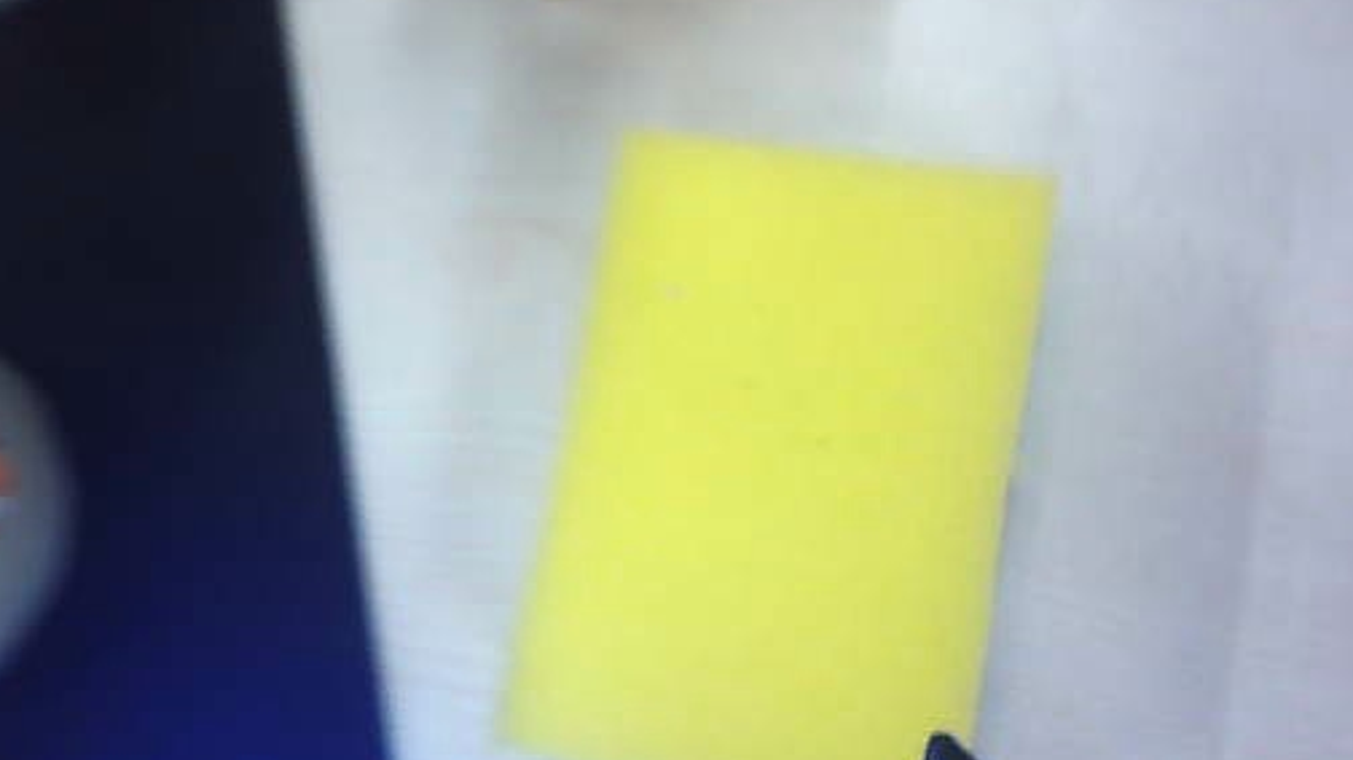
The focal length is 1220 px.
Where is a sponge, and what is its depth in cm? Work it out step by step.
Pixel: (761, 605)
Edge pixels: (572, 430), (1000, 522)
Apparent size = sqrt((1000 - 572)**2 + (522 - 430)**2) = 438 px
Actual size ~ 6.3 cm
Depth = focal length * actual size / apparent size = 1220 * 6.3 / 438 = 17.5 cm
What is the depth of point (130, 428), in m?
0.244
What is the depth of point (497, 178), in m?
0.234
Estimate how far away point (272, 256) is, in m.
0.242
